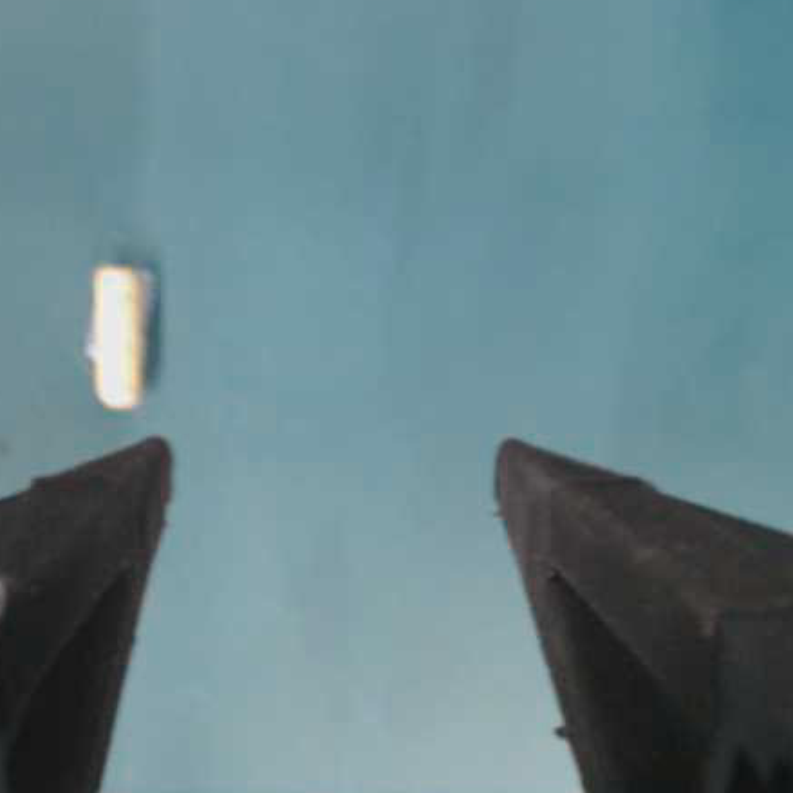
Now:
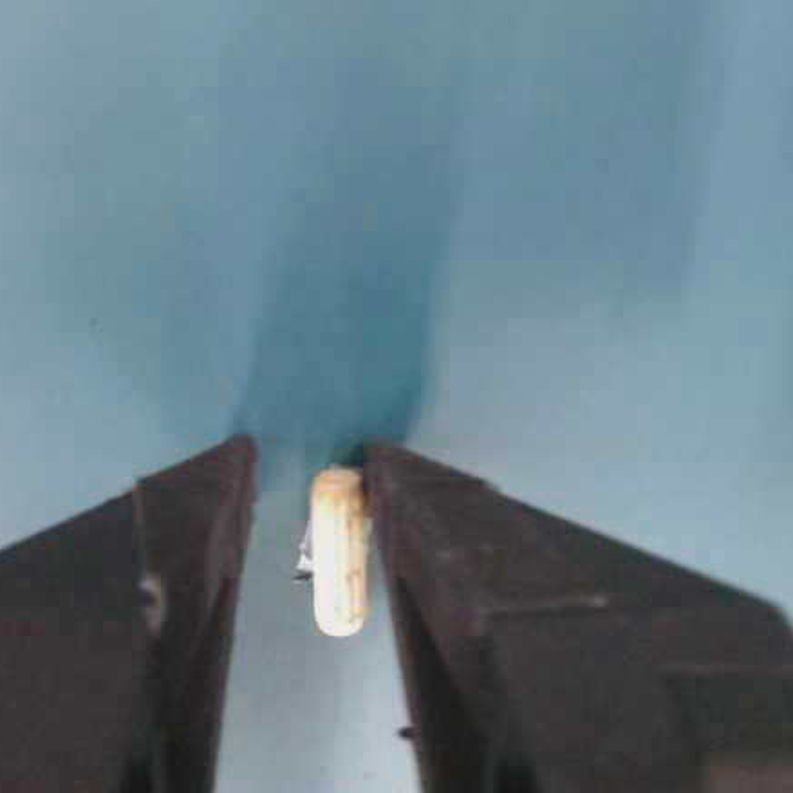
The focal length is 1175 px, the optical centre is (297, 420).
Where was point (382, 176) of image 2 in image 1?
[167, 63]
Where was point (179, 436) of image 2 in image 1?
[21, 267]
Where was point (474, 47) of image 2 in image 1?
out of view
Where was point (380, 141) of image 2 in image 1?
[164, 37]
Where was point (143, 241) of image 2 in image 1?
out of view
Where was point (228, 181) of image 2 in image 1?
[51, 67]
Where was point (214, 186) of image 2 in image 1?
[41, 71]
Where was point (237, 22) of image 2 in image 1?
out of view
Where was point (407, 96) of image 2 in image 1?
[183, 3]
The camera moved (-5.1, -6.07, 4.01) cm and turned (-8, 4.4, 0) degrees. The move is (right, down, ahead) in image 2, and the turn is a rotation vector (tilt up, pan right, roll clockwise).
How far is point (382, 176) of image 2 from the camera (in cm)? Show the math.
Same point in image 1: (167, 63)
Lens distortion: small
Without the rotation = (167, 63) rotated by (8, -4.4, 0) degrees = (65, -131)
Disparity in x = 65 − 382 = -317 px
Pixels from centre = 65 − 297 = -232 px
Depth = (focal length × move right − pixels from centre × move ahead) ÷ disparity = (1175 × (-5.1) − (-232) × 4.01) ÷ (-317) = (-5992.5 − (-930.32)) ÷ (-317) = -5062.18 ÷ (-317) = 16.0 cm
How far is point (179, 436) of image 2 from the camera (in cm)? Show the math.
Same point in image 1: (21, 267)
Lens distortion: small
Without the rotation = (21, 267) rotated by (8, -4.4, 0) degrees = (-86, 91)
Disparity in y = 91 − 436 = -345 px
Pixels from centre = 91 − 420 = -329 px
Depth = (focal length × move down − pixels from centre × move ahead) ÷ disparity = (1175 × (-6.07) − (-329) × 4.01) ÷ (-345) = (-7132.25 − (-1319.29)) ÷ (-345) = -5812.96 ÷ (-345) = 16.8 cm
